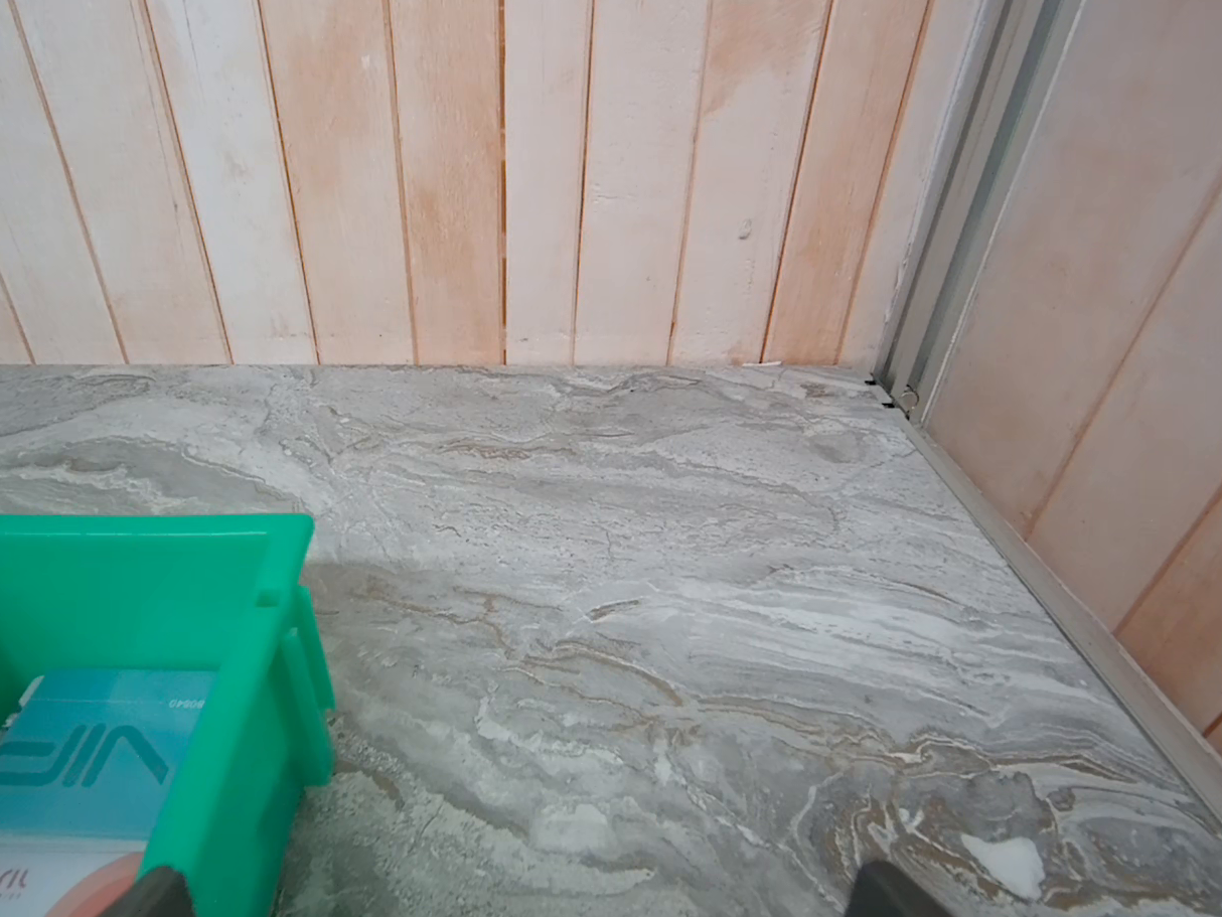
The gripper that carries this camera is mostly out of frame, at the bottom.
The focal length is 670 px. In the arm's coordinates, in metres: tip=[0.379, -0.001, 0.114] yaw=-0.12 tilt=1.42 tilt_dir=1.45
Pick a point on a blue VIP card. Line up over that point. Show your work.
Blue VIP card: at (73, 772)
Where the gripper would land: below the image
Error right in the image ≈ -0.129 m
Error up in the image ≈ 0.075 m
Image right, in the arm's axes = (cos(yaw), sin(yaw)) = (cos(-0.12), sin(-0.12)) = (0.993, -0.120)
Image up, in the arm's axes = (-sin(yaw), cos(yaw)) = (0.120, 0.993)
Move = error right × image right + error up × image up = -0.129 × (0.993, -0.120) + 0.075 × (0.120, 0.993) = (-0.119, 0.090) m
Goal = tip + move = (0.379, -0.001) + (-0.119, 0.090) = (0.260, 0.089) m
Distance to move = √((-0.119)² + 0.090²) = 0.149 m
Lined up before moving (within 0.02 m)? 0.149 ≥ 0.02, so no
